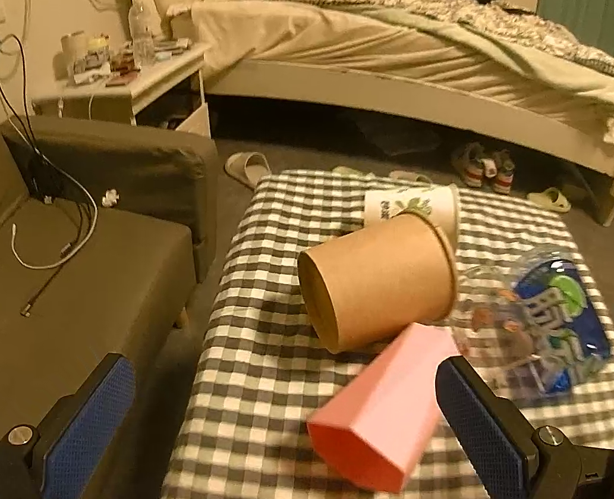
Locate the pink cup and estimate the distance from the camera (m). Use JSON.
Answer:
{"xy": [384, 412], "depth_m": 0.169}

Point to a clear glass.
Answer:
(488, 317)

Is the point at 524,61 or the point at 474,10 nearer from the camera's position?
the point at 524,61

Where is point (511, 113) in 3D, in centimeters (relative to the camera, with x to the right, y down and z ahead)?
(74.1, -48.7, 110.2)

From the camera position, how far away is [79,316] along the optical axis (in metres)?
0.490

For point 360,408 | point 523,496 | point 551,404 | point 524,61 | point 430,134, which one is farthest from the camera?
point 430,134

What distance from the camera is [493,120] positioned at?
1.142 meters

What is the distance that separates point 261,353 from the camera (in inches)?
9.98

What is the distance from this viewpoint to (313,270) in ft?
0.763

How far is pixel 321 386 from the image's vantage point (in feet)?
0.780

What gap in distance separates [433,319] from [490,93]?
3.891 feet

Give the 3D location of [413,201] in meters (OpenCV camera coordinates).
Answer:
(0.090, -0.040, 0.298)

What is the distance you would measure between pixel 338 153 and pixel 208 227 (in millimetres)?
894

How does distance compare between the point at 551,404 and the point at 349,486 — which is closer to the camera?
the point at 349,486

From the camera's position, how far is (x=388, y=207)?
0.300 meters

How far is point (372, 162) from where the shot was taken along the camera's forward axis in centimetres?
145.0

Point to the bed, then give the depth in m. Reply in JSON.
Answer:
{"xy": [387, 43], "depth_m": 1.071}

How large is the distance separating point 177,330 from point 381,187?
0.627m

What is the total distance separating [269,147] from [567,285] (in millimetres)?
1365

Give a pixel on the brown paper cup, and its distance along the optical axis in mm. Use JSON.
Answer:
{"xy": [378, 284], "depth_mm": 220}

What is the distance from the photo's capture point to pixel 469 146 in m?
1.380

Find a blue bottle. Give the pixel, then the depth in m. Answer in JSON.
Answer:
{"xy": [560, 323], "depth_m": 0.218}
